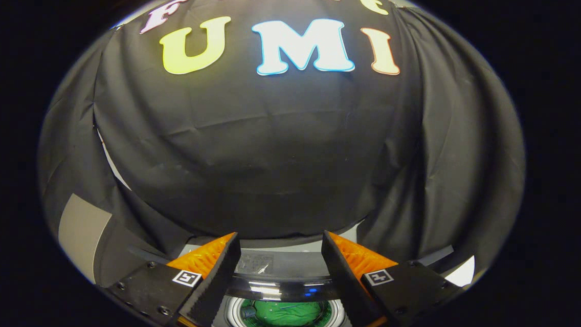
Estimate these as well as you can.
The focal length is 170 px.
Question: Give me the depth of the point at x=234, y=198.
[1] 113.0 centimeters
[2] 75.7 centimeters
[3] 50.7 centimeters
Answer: [2]

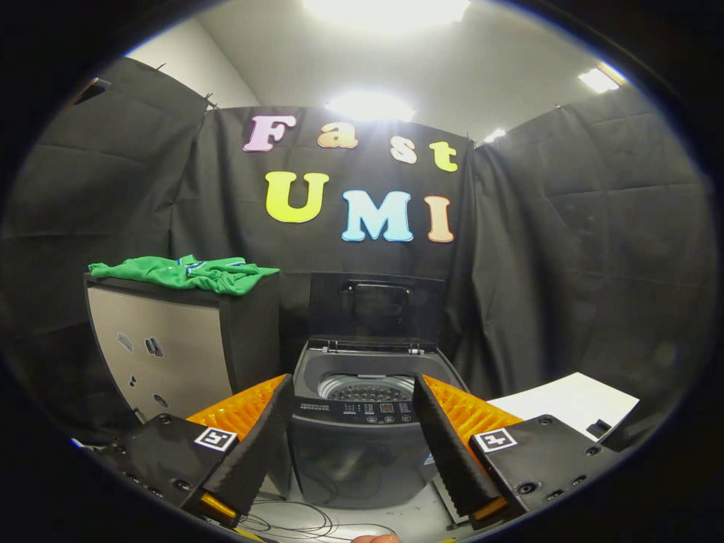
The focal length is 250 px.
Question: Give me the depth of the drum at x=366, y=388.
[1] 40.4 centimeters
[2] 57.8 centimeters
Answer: [2]

